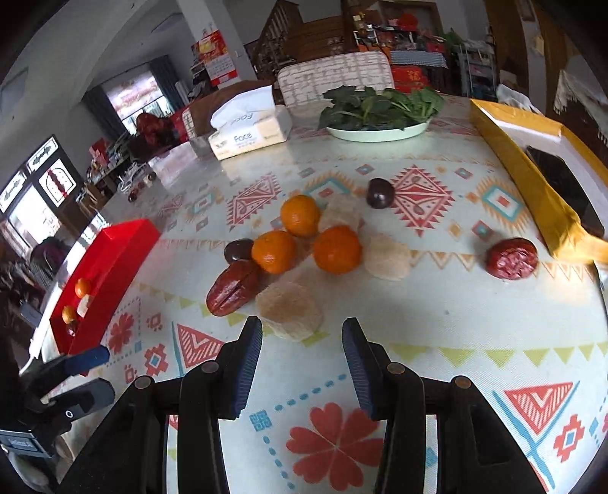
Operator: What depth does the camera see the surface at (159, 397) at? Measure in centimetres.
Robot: 6.2
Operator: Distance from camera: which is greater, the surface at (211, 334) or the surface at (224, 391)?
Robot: surface at (211, 334)
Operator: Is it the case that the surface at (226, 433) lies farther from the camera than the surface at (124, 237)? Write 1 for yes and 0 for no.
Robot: 0
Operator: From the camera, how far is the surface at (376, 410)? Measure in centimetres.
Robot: 6.2
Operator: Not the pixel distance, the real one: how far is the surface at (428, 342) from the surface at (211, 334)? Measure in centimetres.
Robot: 15.2
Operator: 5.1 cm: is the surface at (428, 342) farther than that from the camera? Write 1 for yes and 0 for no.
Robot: 1
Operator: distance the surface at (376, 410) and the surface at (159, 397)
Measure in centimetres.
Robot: 7.4
